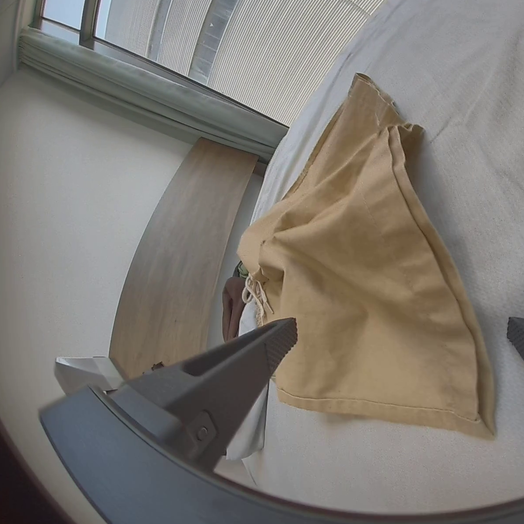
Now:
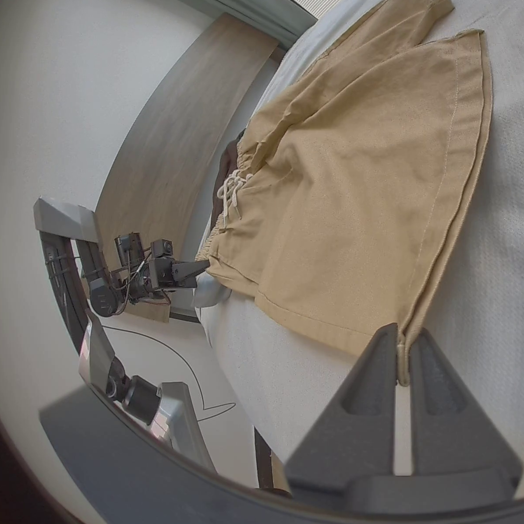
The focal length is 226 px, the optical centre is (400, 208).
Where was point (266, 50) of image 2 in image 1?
[248, 168]
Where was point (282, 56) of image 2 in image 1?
[264, 170]
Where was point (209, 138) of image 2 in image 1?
[209, 267]
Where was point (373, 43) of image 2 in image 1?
[334, 182]
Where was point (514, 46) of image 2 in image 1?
[500, 174]
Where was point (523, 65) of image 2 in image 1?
[522, 208]
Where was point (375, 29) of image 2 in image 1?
[333, 159]
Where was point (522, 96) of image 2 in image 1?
out of view
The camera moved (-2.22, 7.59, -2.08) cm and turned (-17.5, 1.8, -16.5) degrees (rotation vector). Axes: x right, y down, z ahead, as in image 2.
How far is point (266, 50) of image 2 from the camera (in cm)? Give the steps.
Same point in image 1: (248, 168)
Lens distortion: too large to triangulate
Estimated depth ≈ 99.4 cm
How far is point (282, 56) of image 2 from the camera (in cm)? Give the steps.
Same point in image 1: (264, 170)
Lens distortion: too large to triangulate
Estimated depth ≈ 108.1 cm
